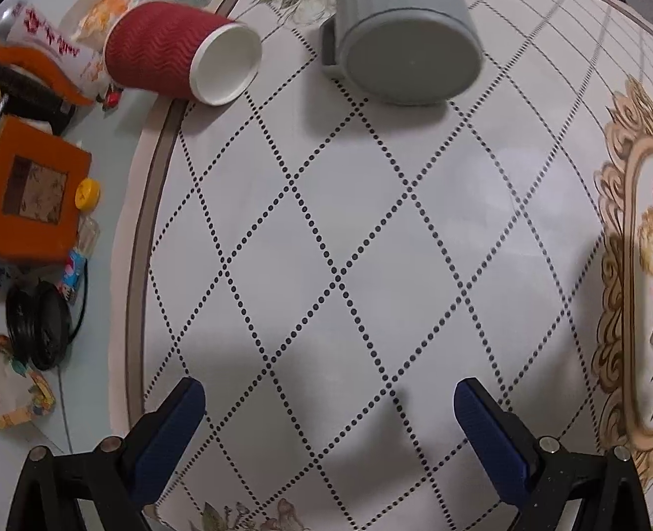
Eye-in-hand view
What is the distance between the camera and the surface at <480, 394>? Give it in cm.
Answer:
8.9 cm.
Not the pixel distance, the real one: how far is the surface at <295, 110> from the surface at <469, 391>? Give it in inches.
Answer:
Around 7.2 in.
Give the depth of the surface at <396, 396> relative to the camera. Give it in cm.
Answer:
About 14.5 cm.
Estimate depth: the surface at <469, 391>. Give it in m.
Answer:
Roughly 0.093 m.
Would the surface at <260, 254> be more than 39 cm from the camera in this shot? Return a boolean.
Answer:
False
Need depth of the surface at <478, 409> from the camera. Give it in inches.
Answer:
I'd say 3.3 in.
